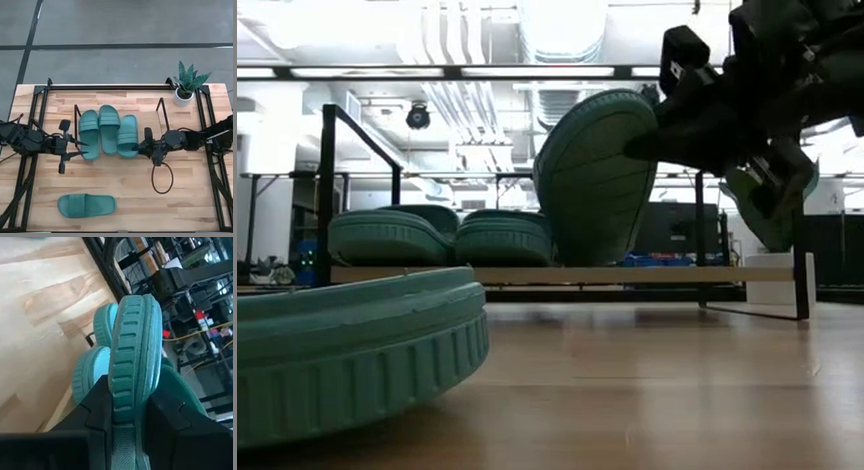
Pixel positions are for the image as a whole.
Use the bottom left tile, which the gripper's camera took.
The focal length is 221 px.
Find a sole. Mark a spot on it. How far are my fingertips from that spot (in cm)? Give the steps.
Where the fingertips would meet: at (130, 384), depth ≈ 10.9 cm
Sole: at (132, 352), depth ≈ 8.8 cm
Forward = object depth - fingertip depth = 8.8 - 10.9 = -2.1 cm
Right of the fingertips ≈ -0.1 cm
Down from the fingertips ≈ -1.6 cm
Total distance = √(forward² + right² + down²) = √((-2.1)² + (-0.1)² + (-1.6)²) = 2.6 cm
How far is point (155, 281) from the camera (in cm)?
55.5
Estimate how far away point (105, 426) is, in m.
0.065
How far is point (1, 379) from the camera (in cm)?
21.2
